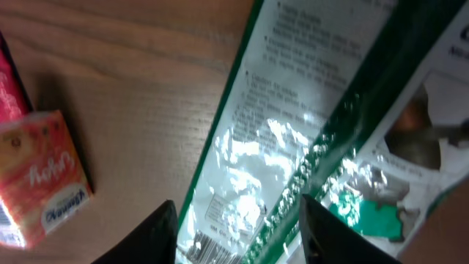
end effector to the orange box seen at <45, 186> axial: 1.9 inches
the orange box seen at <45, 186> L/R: left
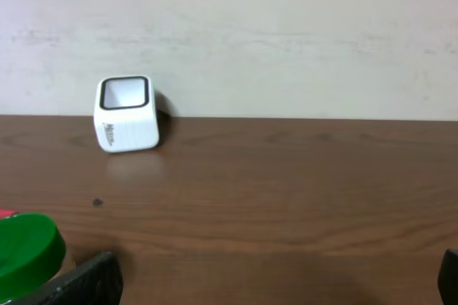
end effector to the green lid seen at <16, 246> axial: 3.8 inches
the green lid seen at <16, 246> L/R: left
